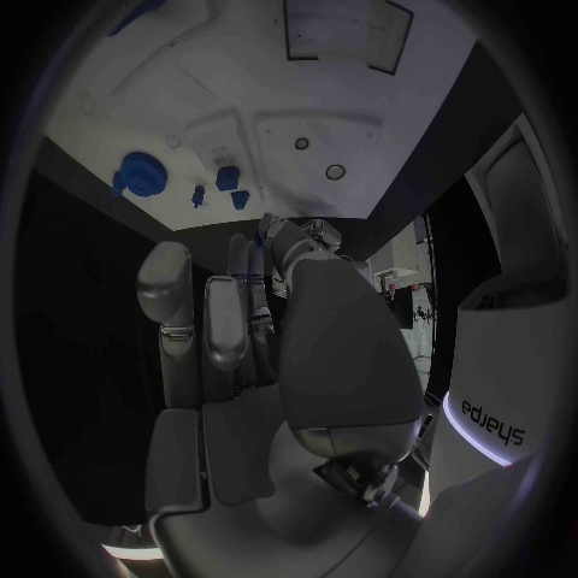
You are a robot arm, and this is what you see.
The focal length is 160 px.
Pixel [344, 119] appears at a camera distance of 101 mm.
Comparing pixel [226, 235] with pixel [337, 167], the nearer to the camera is pixel [337, 167].
Between pixel [365, 226] and pixel [385, 292], the object deeper in the scene is pixel [385, 292].
The real-world distance between pixel [328, 187] and pixel [226, 235] is approximately 233 mm.
Seen from the camera, pixel [328, 187] lies at a depth of 186 mm.
The distance from the camera to pixel [355, 180] is 167 mm.
